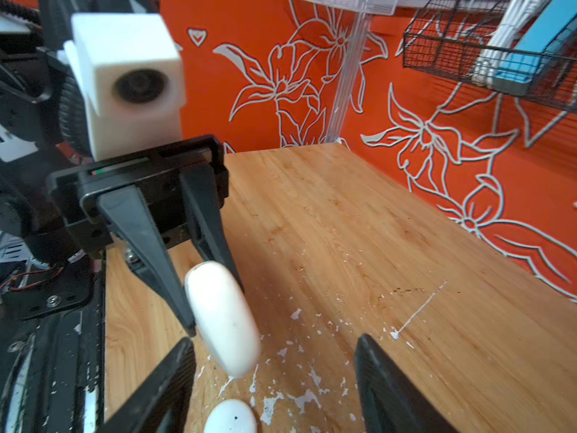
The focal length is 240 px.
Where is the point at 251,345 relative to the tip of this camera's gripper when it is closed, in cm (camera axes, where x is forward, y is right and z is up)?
(1.5, -1.1, -0.7)

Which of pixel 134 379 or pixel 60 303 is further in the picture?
pixel 60 303

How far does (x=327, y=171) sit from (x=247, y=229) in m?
0.332

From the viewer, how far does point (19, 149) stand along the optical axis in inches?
10.18

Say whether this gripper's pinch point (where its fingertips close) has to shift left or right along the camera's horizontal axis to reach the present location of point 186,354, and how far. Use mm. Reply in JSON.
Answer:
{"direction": "left", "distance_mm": 30}

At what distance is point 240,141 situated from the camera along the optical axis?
0.752 metres

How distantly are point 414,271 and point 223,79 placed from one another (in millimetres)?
613

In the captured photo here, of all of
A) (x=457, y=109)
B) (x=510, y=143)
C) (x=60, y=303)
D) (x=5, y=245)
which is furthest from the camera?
(x=457, y=109)

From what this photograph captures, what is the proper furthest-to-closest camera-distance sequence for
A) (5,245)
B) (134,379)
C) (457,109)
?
(457,109) → (5,245) → (134,379)

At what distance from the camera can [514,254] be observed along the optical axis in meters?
0.553

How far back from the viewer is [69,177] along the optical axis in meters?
0.125

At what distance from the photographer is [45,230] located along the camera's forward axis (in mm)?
278

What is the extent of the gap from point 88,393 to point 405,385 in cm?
31.7

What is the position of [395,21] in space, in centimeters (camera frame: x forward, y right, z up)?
(65.9, 28.9, 49.7)

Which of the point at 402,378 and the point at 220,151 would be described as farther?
the point at 220,151

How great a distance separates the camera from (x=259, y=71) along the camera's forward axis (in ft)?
2.176

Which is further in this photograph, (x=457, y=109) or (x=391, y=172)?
(x=391, y=172)

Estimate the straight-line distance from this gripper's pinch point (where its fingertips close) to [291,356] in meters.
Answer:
0.239

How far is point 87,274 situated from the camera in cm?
32.7

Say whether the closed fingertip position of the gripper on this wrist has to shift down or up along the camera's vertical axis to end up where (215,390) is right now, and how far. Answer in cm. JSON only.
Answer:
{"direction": "down", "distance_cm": 12.8}

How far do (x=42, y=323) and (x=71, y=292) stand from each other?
4.1 centimetres

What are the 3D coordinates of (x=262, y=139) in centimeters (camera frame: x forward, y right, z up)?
(79.0, -8.7, 24.0)

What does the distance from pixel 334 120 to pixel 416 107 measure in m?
0.293

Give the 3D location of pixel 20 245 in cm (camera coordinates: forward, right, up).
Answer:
(34.7, -40.7, -4.2)

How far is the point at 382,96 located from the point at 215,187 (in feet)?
2.453

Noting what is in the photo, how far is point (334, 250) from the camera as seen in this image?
0.460 meters

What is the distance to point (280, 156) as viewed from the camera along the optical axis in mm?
731
